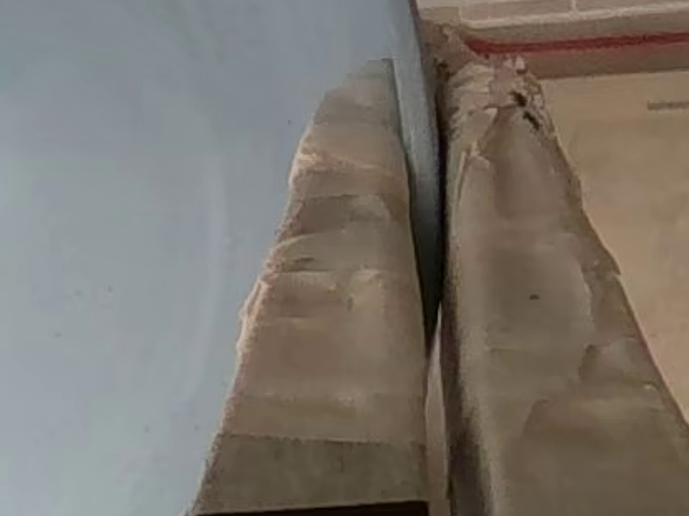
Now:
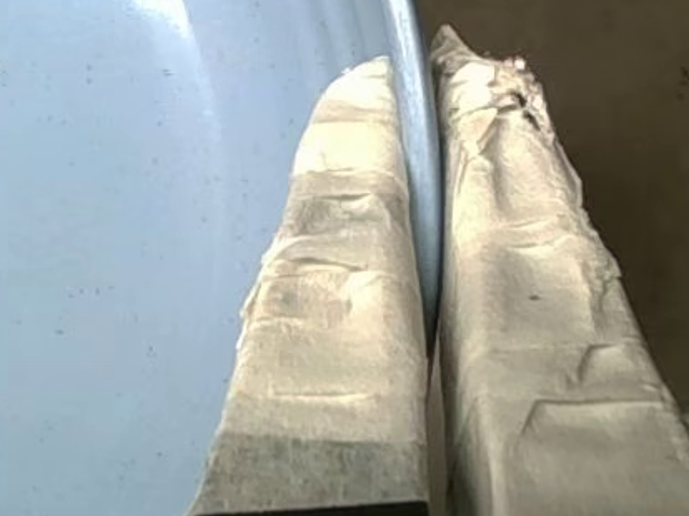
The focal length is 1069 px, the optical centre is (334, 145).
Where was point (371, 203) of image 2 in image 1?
moved
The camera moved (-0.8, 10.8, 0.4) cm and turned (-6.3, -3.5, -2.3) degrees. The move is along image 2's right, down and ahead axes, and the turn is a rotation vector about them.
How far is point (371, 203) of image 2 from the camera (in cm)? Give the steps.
Same point in image 1: it moved, so can't triangulate
Depth ≈ 10.9 cm
